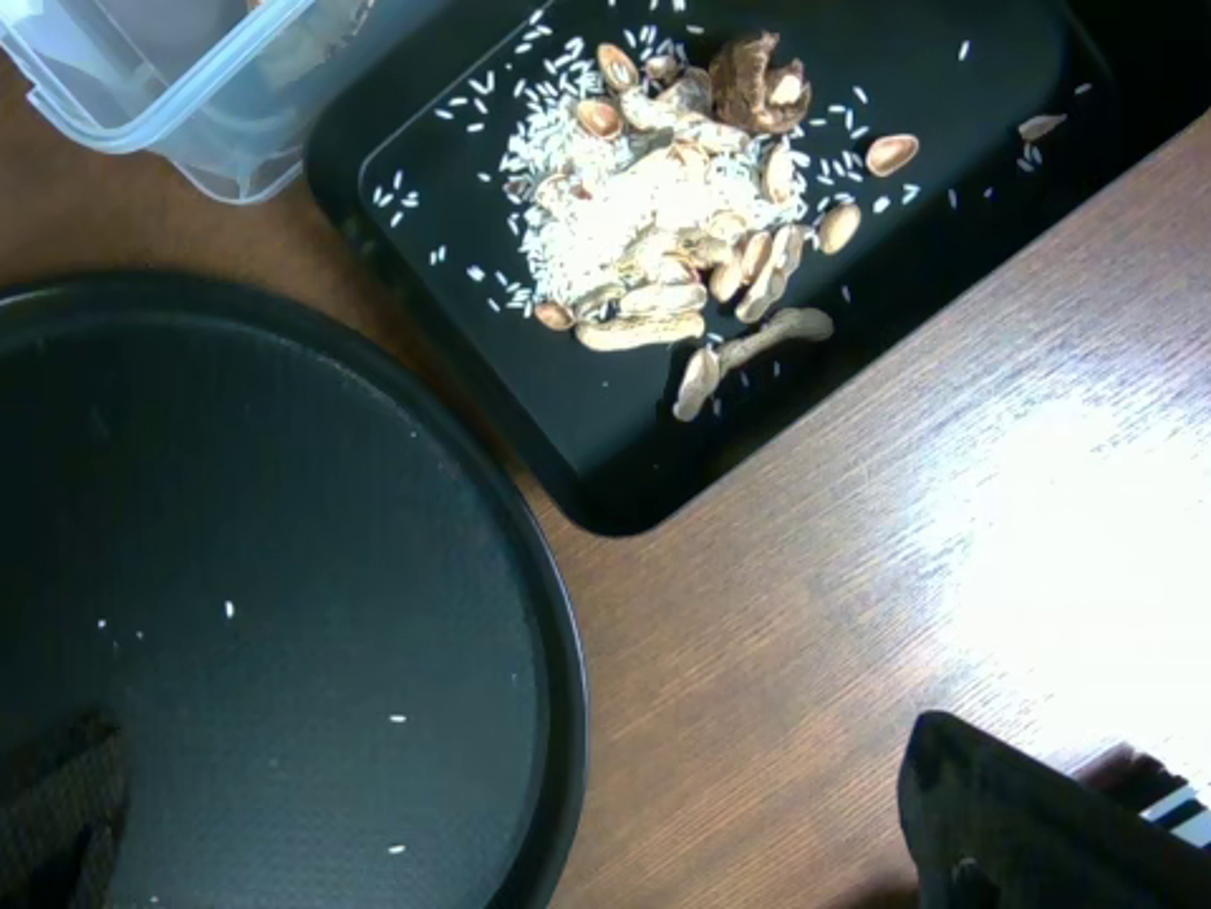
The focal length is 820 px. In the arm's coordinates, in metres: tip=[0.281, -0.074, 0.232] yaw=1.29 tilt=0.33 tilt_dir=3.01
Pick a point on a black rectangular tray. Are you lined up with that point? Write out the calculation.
Black rectangular tray: at (1103, 61)
Spot straight below the gripper: (542, 487)
Offset right in the image ≈ 0.205 m
Offset up in the image ≈ 0.157 m
Image right, in the arm's axes = (cos(yaw), sin(yaw)) = (cos(1.29), sin(1.29)) = (0.277, 0.961)
Image up, in the arm's axes = (-sin(yaw), cos(yaw)) = (-0.961, 0.277)
Move = offset right × image right + offset up × image up = 0.205 × (0.277, 0.961) + 0.157 × (-0.961, 0.277) = (-0.094, 0.240) m
Target = tip + move = (0.281, -0.074) + (-0.094, 0.240) = (0.187, 0.166) m
Distance to move = √((-0.094)² + 0.240²) = 0.258 m
Lined up (within 0.02 m)? 0.258 ≥ 0.02, so no
